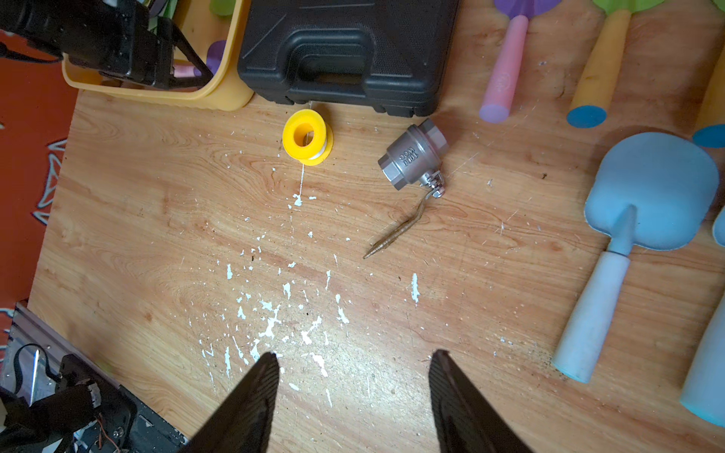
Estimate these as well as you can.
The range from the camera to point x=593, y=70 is 8 inches.
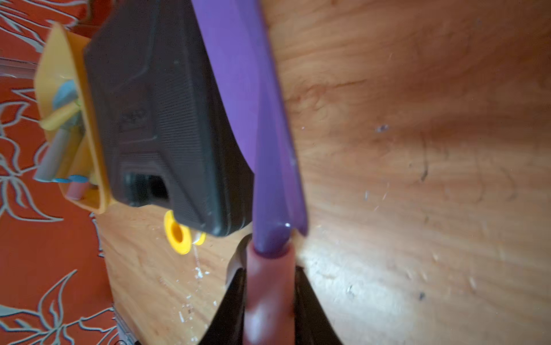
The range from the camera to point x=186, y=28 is 5 inches.
